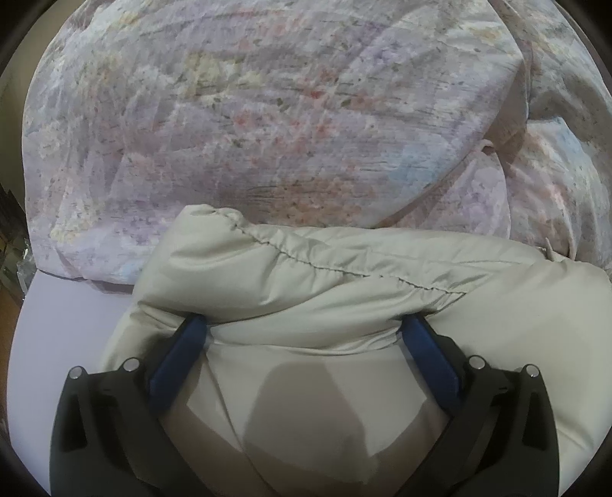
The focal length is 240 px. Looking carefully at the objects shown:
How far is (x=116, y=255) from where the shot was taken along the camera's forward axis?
143 millimetres

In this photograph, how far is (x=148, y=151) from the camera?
0.105m

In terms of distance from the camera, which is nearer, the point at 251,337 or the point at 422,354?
the point at 422,354

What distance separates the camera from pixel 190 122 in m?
0.097

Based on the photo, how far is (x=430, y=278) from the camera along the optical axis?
0.109 m

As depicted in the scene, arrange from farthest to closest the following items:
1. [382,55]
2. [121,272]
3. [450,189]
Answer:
[121,272], [450,189], [382,55]

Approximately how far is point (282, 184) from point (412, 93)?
85 mm

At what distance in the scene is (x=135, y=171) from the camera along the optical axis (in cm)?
11.3

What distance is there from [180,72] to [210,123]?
0.036m

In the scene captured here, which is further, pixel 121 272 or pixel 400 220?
pixel 121 272

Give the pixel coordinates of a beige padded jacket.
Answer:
[344,283]

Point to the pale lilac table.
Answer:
[65,325]

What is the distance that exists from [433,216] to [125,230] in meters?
0.211

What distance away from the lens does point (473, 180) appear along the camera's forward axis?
11.8cm

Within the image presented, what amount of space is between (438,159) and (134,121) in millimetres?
171

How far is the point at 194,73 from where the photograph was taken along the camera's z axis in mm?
83

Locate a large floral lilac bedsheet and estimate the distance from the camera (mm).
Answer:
(287,115), 98 mm

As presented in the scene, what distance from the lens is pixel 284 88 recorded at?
0.091 meters

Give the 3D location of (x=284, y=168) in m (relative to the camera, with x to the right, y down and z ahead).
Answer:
(-0.010, -0.041, 0.111)

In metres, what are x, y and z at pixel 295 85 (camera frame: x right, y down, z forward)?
(-0.004, -0.078, 0.091)
